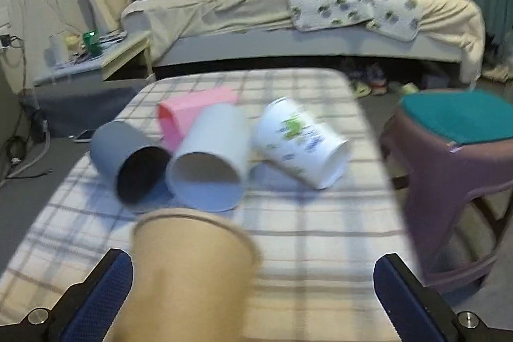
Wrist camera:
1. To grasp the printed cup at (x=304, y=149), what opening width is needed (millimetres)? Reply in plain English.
Around 60 mm across.
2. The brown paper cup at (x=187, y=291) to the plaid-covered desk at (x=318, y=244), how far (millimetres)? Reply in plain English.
~137 mm
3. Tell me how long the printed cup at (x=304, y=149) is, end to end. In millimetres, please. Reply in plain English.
102 mm or so.
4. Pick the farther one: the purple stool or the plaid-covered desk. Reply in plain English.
My answer is the purple stool.
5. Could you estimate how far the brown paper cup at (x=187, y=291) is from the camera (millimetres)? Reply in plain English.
Around 139 mm.
